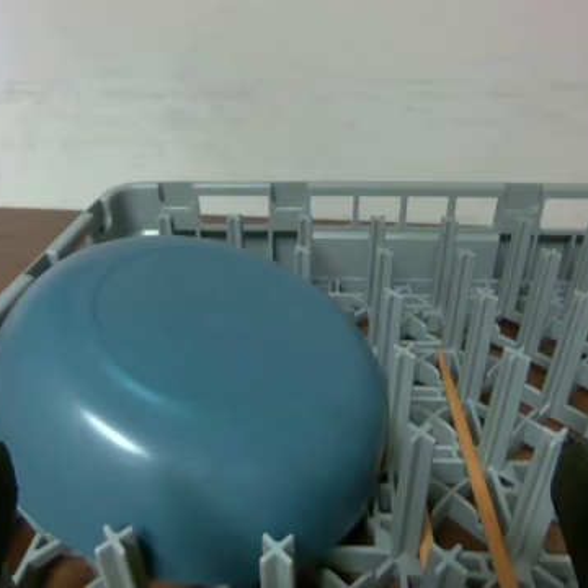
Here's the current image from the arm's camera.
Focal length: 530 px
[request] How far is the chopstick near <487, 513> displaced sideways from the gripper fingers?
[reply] Right by 9.8 centimeters.
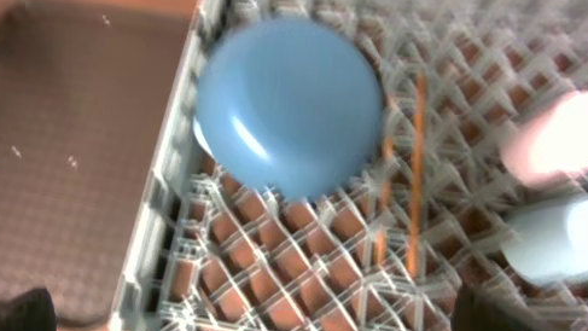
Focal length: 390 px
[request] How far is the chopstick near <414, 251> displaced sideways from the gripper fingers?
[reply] Right by 16.5 centimeters.
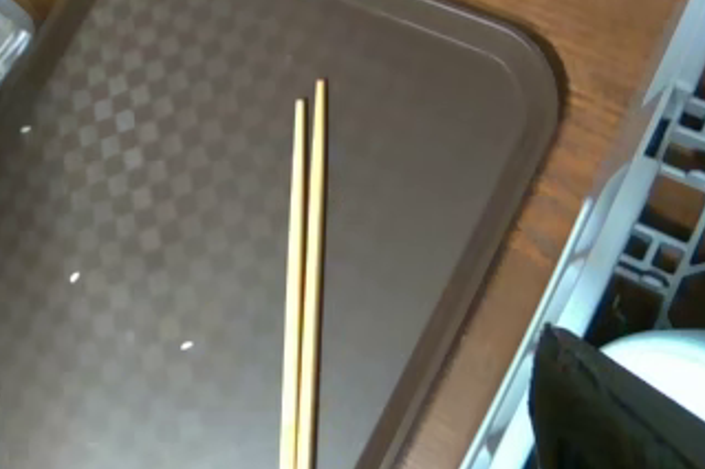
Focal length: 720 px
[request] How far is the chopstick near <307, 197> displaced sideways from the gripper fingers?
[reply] Right by 1.9 centimeters.
